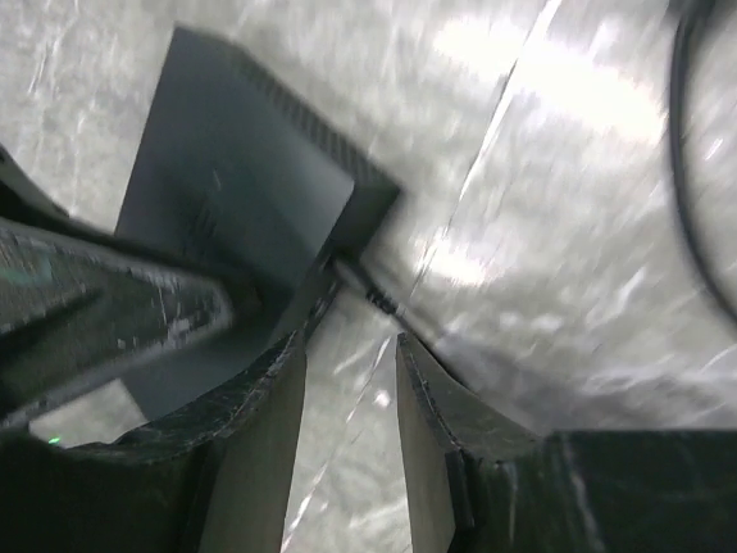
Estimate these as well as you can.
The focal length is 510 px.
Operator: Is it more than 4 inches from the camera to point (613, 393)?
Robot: Yes.
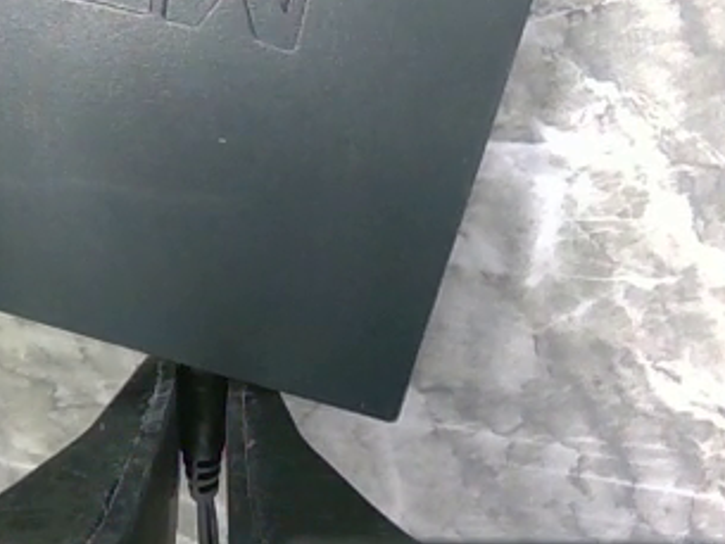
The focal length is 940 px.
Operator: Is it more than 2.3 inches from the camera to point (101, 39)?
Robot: Yes.
